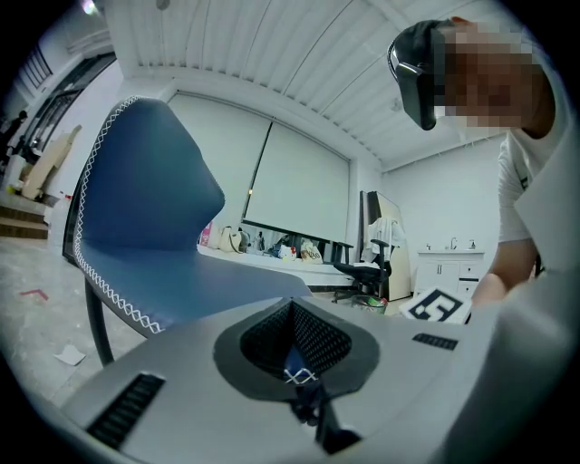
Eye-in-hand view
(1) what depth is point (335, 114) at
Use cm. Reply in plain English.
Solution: From the lens, point (335, 114) is about 193.2 cm away.
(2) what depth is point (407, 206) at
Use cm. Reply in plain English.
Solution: From the lens, point (407, 206) is about 236.3 cm away.
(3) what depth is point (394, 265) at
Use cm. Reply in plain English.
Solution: From the lens, point (394, 265) is about 199.7 cm away.
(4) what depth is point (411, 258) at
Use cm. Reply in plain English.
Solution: From the lens, point (411, 258) is about 218.5 cm away.
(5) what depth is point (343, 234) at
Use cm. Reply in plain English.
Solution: From the lens, point (343, 234) is about 239.0 cm away.
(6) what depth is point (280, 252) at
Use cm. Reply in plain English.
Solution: From the lens, point (280, 252) is about 186.8 cm away.
